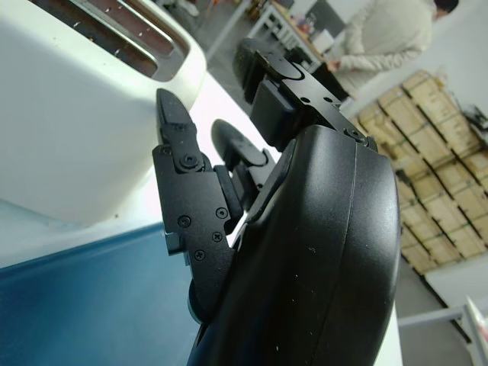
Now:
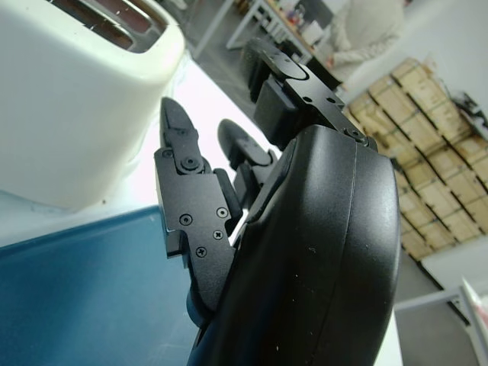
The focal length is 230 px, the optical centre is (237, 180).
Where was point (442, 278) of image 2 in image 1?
[446, 295]
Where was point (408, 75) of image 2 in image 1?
[419, 87]
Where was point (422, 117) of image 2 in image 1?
[431, 130]
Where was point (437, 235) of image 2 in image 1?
[442, 249]
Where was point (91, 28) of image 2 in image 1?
[115, 54]
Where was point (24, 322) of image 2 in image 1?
[35, 341]
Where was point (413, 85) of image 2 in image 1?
[424, 97]
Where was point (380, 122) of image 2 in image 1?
[389, 132]
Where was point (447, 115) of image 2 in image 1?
[457, 128]
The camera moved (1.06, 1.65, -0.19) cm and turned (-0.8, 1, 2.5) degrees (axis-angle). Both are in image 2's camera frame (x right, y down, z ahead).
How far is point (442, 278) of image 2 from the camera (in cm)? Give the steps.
In image 1: (446, 295)
Lens distortion: too large to triangulate
Depth ≈ 276.7 cm
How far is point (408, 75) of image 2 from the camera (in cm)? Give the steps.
In image 1: (419, 87)
Lens distortion: small
Corrected for the turn = (419, 87) rotated by (0.8, -1, -2.5) degrees = (409, 77)
Disparity in y = 77 - 75 = 2 px, too small to triangulate
Depth ≈ 250.2 cm
